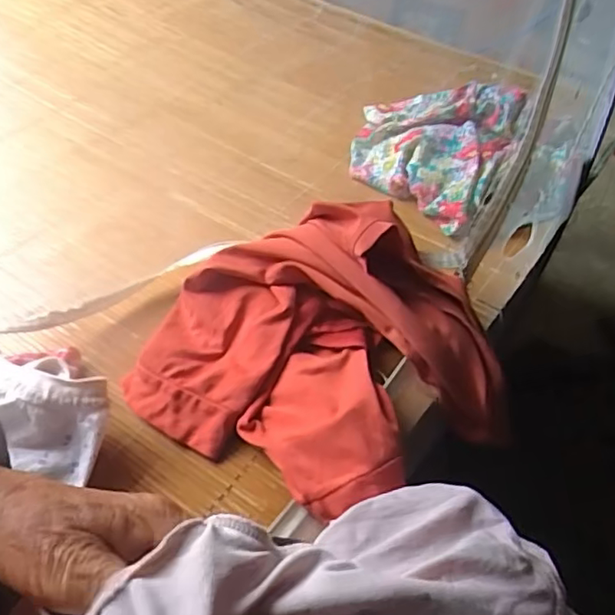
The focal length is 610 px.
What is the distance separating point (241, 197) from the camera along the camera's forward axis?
74.7cm

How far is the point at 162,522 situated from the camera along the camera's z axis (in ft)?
0.883

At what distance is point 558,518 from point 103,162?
32.93 inches

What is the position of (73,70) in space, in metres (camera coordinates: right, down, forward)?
(-0.343, -0.347, 0.896)

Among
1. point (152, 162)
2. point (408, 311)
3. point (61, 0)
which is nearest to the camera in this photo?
point (408, 311)

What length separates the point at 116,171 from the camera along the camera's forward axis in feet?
2.486

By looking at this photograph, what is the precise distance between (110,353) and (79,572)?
35.8cm

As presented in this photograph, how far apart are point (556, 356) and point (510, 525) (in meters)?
0.879

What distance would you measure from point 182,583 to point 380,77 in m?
0.857

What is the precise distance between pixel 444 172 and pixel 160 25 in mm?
558

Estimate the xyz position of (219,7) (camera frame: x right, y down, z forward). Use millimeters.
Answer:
(-150, -514, 1049)

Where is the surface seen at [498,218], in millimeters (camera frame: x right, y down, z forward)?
(191, -90, 614)

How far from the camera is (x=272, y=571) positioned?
28.0 cm

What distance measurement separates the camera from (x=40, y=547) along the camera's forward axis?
246mm

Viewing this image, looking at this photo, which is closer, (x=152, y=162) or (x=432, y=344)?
(x=432, y=344)

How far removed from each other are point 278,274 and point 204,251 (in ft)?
0.298

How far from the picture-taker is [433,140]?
74.8 cm

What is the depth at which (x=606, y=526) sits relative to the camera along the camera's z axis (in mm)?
908

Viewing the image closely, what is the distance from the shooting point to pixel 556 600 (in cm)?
33.5

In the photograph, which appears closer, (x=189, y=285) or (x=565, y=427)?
(x=189, y=285)

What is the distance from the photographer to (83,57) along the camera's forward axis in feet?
3.006

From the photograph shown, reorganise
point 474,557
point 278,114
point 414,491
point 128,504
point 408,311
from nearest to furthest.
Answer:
point 128,504, point 474,557, point 414,491, point 408,311, point 278,114

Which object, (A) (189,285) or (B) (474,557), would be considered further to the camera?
(A) (189,285)
